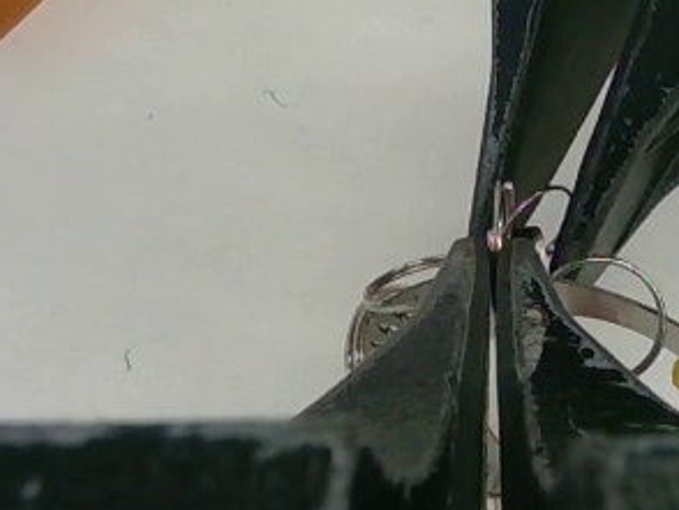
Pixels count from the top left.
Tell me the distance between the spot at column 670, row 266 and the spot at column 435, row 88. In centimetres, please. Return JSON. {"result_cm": 14}
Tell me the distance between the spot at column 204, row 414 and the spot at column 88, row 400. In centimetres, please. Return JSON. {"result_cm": 5}
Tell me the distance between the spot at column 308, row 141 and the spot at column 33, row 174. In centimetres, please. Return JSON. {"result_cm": 12}
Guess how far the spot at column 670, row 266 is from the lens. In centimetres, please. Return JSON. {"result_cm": 33}
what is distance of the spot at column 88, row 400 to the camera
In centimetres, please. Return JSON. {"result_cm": 36}
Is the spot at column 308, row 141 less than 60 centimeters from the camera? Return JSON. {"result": true}
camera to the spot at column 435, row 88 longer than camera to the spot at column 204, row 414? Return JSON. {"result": true}
